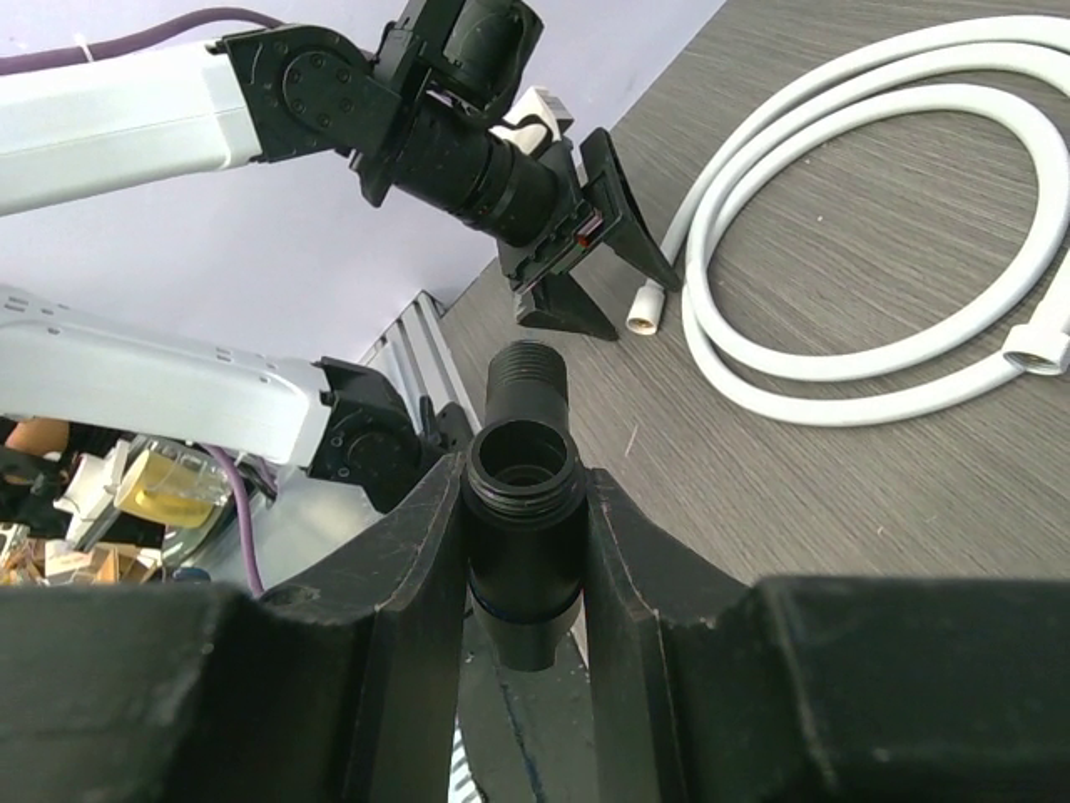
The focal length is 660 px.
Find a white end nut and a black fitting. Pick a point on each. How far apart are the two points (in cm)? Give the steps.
White end nut: at (1039, 350), depth ≈ 26.8 cm
Black fitting: at (525, 489), depth ≈ 11.8 cm
Offset across the image ≈ 21.3 cm
Depth offset = 26.8 − 11.8 = 15.0 cm
Distance = √(offset across the image² + depth offset²) = √(21.3² + 15.0²) = 26.1 cm
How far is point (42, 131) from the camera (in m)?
0.291
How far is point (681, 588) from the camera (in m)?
0.077
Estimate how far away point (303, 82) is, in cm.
31.3
